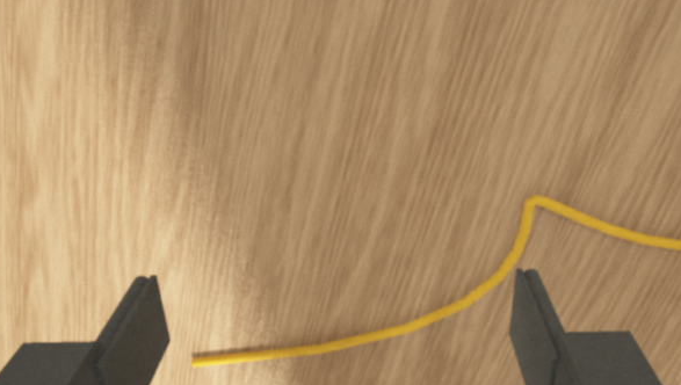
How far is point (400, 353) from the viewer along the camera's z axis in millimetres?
252

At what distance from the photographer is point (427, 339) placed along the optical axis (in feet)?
0.811

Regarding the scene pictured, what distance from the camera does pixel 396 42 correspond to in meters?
0.188

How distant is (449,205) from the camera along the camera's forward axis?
21.5 cm

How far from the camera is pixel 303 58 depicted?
19.4 cm

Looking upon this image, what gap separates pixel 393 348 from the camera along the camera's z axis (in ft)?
0.824
